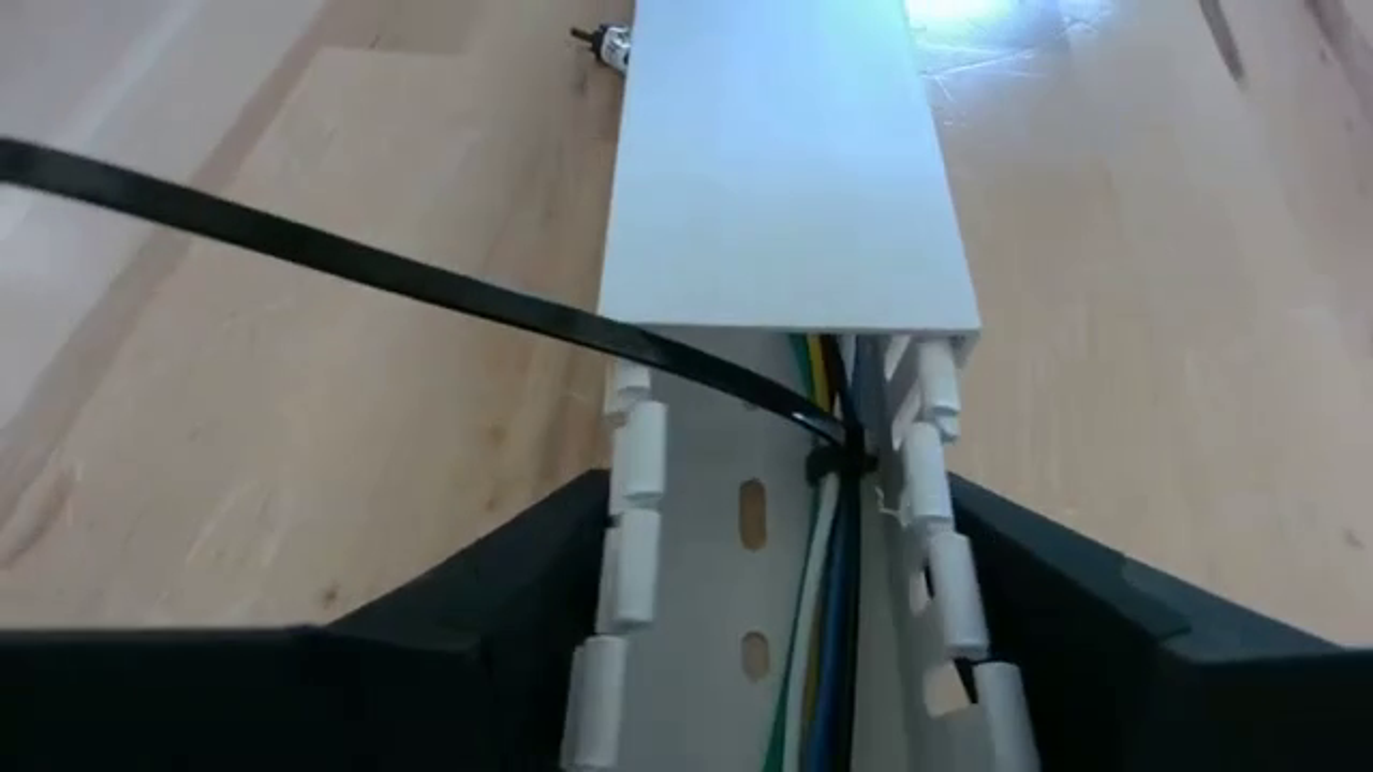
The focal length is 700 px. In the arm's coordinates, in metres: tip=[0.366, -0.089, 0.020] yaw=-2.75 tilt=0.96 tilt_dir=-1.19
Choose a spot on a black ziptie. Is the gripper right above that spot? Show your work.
Black ziptie: at (736, 382)
Going straight down, the gripper lands at: (743, 577)
Gap right in the picture ≈ -0.004 m
Gap up in the picture ≈ 0.011 m
Picture right, in the arm's axes = (cos(yaw), sin(yaw)) = (cos(-2.75), sin(-2.75)) = (-0.924, -0.382)
Picture up, in the arm's axes = (-sin(yaw), cos(yaw)) = (0.382, -0.924)
Move = gap right × picture right + gap up × picture up = -0.004 × (-0.924, -0.382) + 0.011 × (0.382, -0.924) = (0.008, -0.009) m
Target = tip + move = (0.366, -0.089) + (0.008, -0.009) = (0.374, -0.098) m
Distance to move = √(0.008² + (-0.009)²) = 0.012 m
Lined up (within 0.02 m)? 0.012 < 0.02, so yes
